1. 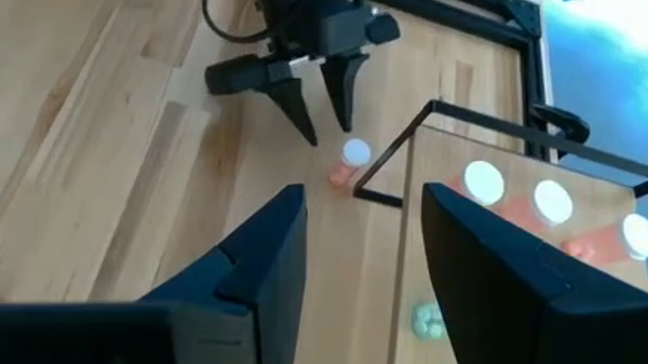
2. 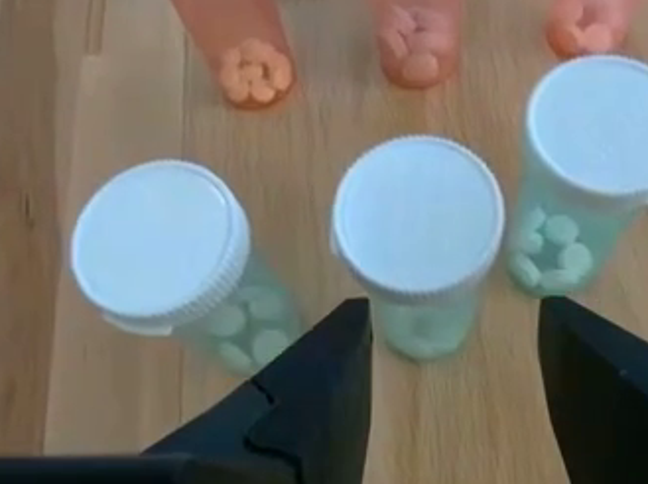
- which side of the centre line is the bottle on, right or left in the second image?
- Left.
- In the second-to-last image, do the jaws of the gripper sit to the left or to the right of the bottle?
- Left.
